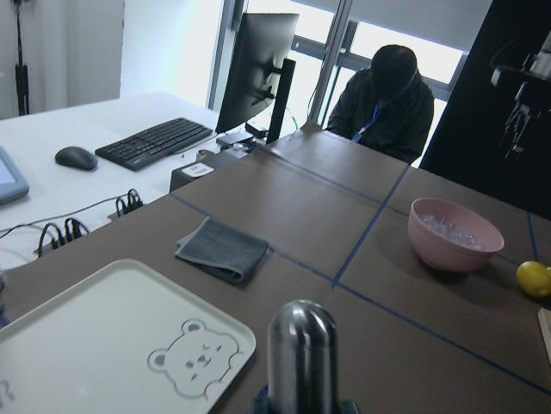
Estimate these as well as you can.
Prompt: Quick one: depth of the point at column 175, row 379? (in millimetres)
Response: Close to 497 millimetres.

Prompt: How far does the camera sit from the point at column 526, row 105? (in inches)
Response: About 32.9 inches.

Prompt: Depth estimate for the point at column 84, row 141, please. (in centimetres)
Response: Somewhere near 121.2 centimetres.

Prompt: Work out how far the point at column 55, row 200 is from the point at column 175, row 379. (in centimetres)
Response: I'd say 62.5 centimetres.

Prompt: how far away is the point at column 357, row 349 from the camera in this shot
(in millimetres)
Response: About 614 millimetres from the camera.

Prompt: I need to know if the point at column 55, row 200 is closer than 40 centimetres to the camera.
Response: No.

